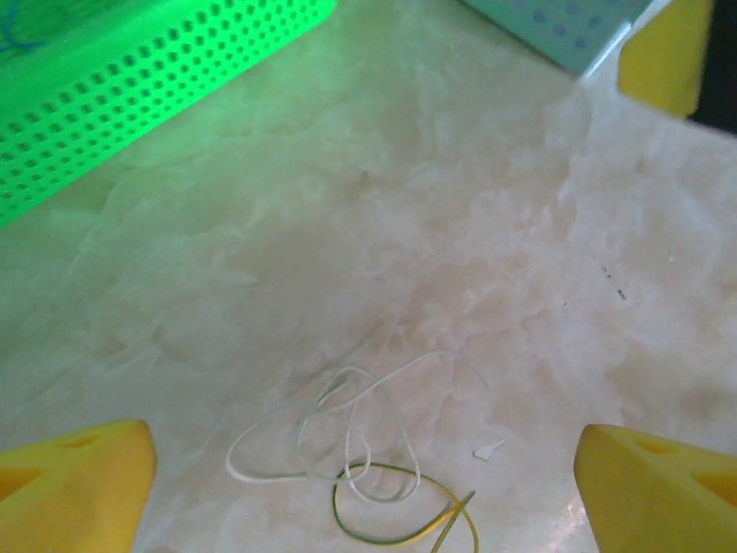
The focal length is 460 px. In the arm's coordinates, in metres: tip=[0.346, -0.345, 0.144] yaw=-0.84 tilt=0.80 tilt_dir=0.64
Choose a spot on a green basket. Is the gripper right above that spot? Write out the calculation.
Green basket: pixel (162, 45)
Where the gripper would land: (336, 441)
Error right in the picture: about -0.082 m
Error up in the picture: about 0.158 m
Picture right, in the arm's axes = (cos(yaw), sin(yaw)) = (cos(-0.84), sin(-0.84)) = (0.667, -0.745)
Picture up, in the arm's axes = (-sin(yaw), cos(yaw)) = (0.745, 0.667)
Move = error right * picture right + error up * picture up = -0.082 * (0.667, -0.745) + 0.158 * (0.745, 0.667) = (0.063, 0.166) m
New position = tip + move = (0.346, -0.345) + (0.063, 0.166) = (0.409, -0.179) m
Length of the move = sqrt(0.063^2 + 0.166^2) = 0.178 m
Lined up (within 0.02 m)? 0.178 >= 0.02, so no
